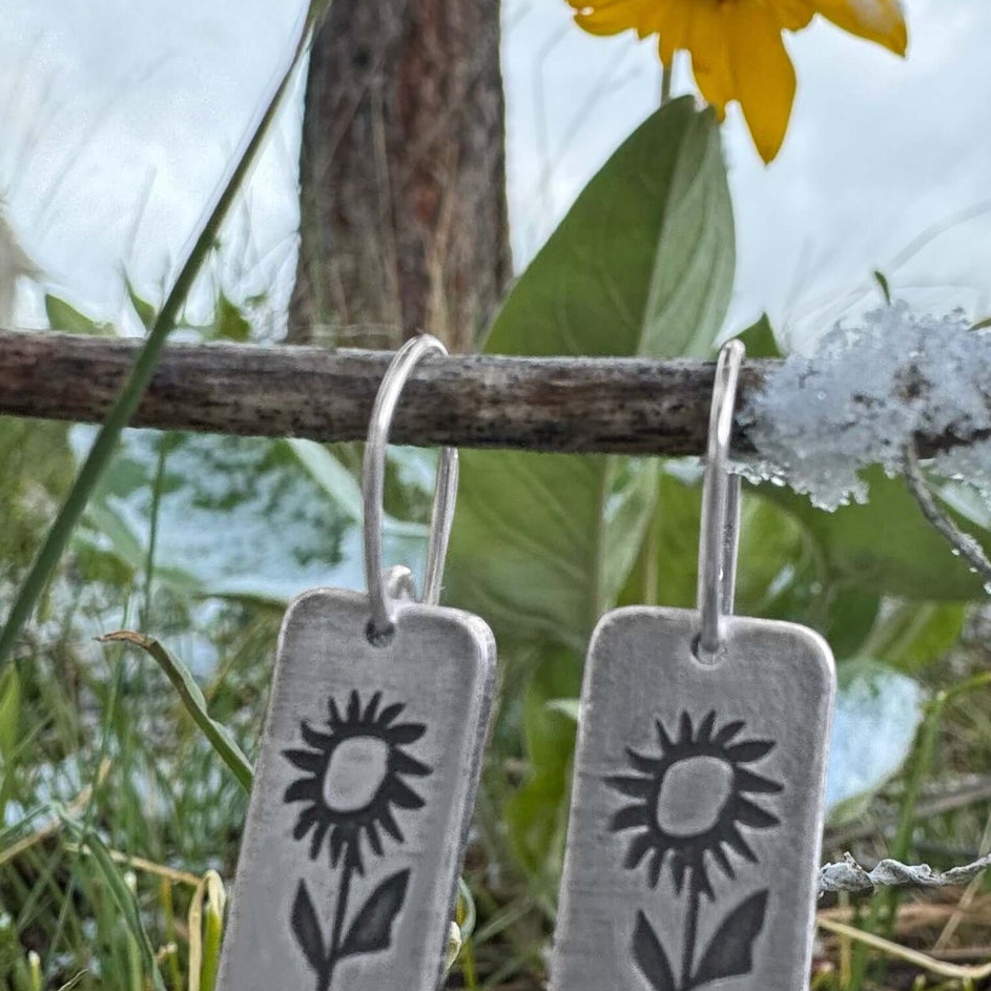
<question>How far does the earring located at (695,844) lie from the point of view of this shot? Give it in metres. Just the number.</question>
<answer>0.087</answer>
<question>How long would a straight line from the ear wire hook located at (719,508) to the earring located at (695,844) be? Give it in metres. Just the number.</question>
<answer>0.015</answer>
